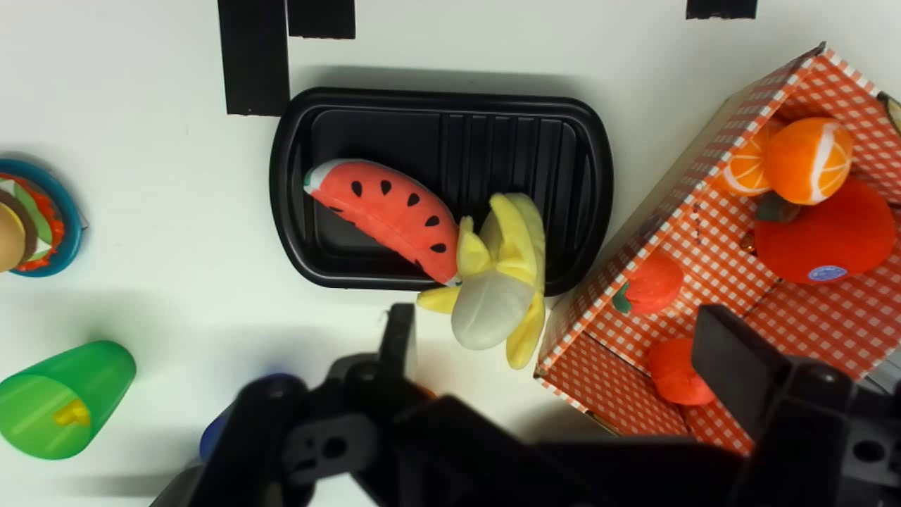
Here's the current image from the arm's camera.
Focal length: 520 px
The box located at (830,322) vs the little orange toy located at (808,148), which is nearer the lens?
the little orange toy
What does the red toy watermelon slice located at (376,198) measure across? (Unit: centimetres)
5.3 centimetres
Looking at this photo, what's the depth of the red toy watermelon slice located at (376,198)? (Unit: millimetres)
370 millimetres
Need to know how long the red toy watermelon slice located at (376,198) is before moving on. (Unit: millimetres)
113 millimetres
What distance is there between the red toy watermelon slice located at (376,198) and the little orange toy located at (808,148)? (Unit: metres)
0.277 metres
